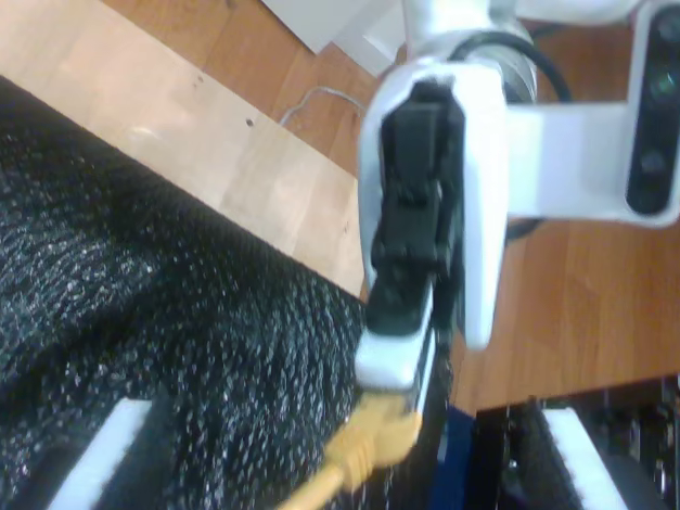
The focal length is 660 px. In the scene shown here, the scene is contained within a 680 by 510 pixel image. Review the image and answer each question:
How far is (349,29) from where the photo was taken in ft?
6.703

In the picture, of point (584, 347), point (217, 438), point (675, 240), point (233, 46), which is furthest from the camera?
point (675, 240)

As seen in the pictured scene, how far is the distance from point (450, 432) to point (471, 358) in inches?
50.86

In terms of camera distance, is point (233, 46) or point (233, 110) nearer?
point (233, 110)

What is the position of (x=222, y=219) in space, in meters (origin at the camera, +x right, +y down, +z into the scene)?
(-0.092, -0.028, 0.523)

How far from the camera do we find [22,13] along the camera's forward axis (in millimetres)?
597

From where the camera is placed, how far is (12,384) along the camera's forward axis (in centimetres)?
41.0

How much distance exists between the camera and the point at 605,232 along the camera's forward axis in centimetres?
256.4

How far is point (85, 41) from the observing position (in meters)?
0.627

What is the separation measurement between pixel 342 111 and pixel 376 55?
8.85 inches

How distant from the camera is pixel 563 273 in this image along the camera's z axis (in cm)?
232.6

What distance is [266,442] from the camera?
49.8cm

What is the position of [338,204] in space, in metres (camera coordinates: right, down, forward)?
(-0.001, -0.057, 0.747)

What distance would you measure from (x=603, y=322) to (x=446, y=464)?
193.2 centimetres

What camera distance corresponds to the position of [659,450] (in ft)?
1.675

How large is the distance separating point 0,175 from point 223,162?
0.866 ft

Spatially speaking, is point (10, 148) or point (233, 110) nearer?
point (10, 148)

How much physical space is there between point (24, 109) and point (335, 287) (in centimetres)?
27.4

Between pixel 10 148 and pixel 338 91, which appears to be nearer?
pixel 10 148

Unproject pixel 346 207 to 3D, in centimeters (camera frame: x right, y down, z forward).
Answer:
(0.7, -5.4, 75.2)

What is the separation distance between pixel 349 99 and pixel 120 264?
1.720 m

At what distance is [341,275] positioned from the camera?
2.356 feet

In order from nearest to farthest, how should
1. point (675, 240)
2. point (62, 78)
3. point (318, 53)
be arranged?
point (62, 78) < point (318, 53) < point (675, 240)
